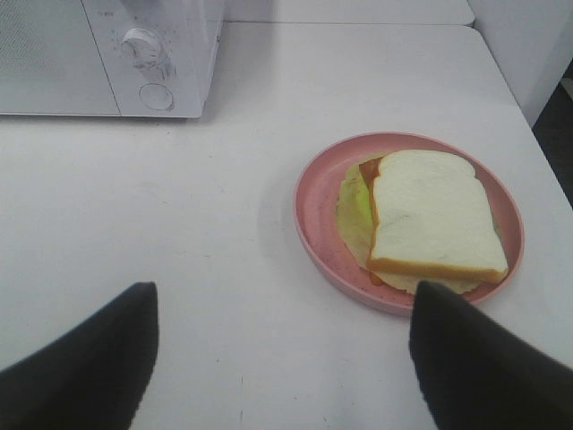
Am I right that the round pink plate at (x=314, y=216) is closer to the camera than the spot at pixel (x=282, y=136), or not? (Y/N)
Y
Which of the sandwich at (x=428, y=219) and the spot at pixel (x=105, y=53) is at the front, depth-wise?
sandwich at (x=428, y=219)
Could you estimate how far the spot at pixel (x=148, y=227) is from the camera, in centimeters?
44.1
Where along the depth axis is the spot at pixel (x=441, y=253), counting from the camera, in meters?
0.366
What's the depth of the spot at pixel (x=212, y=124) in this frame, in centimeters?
54.1
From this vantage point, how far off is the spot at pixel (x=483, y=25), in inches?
27.2
